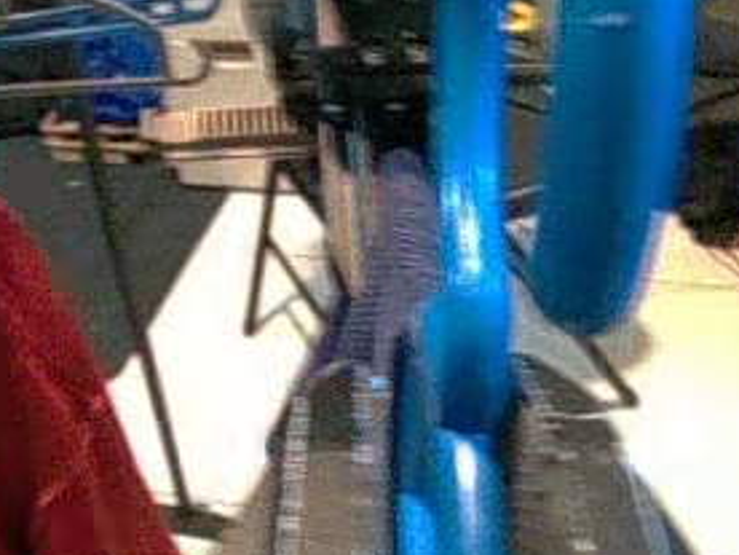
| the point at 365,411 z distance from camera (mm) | 87 |
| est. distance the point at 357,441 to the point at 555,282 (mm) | 21 |
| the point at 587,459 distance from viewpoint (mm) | 81 |
